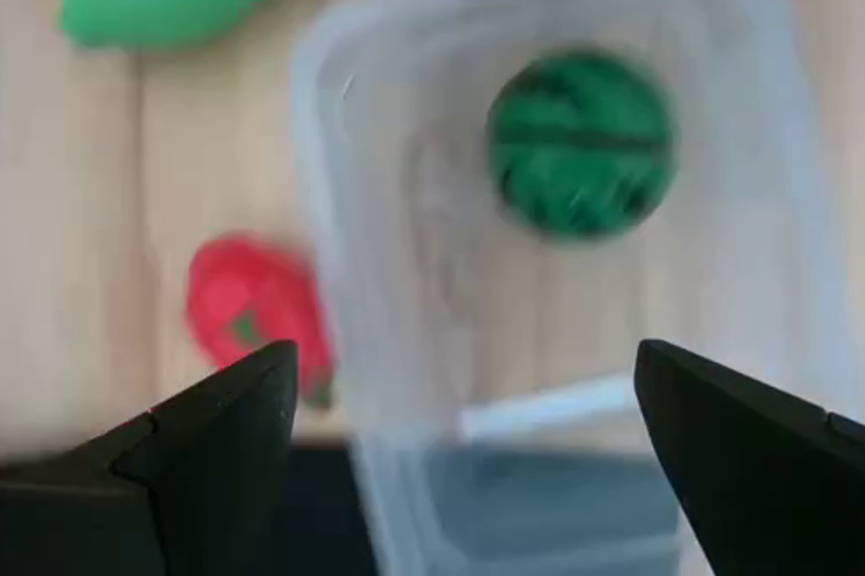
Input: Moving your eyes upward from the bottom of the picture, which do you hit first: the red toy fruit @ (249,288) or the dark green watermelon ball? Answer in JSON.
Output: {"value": "the red toy fruit"}
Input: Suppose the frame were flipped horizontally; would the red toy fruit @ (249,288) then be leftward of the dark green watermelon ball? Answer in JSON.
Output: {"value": "no"}
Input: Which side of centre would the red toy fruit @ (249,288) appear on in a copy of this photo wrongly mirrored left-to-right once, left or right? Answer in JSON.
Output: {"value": "right"}
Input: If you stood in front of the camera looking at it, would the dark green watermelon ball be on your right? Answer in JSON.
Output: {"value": "no"}
